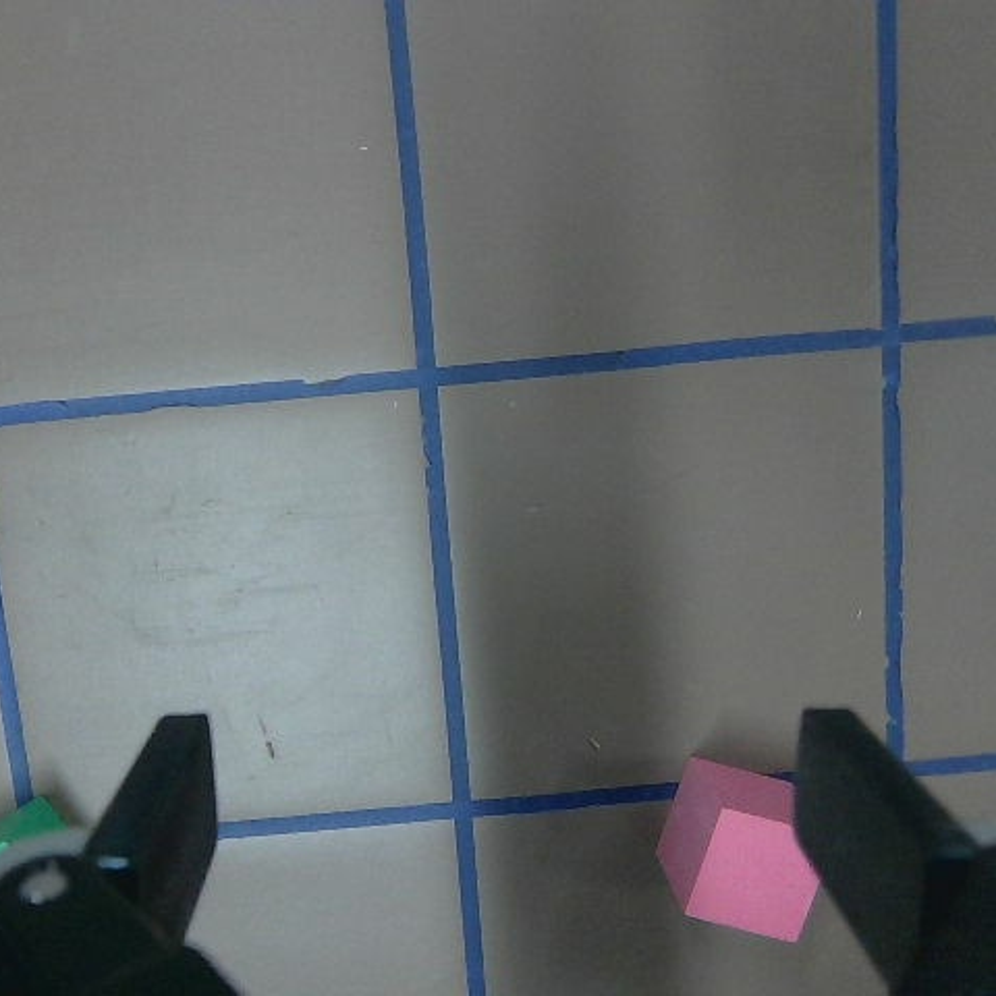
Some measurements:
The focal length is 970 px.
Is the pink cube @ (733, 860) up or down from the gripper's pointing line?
down
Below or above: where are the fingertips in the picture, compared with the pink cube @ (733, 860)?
above
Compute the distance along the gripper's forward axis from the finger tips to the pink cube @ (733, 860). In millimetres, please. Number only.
292
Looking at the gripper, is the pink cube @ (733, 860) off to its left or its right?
right
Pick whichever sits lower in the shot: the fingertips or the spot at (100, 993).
the spot at (100, 993)
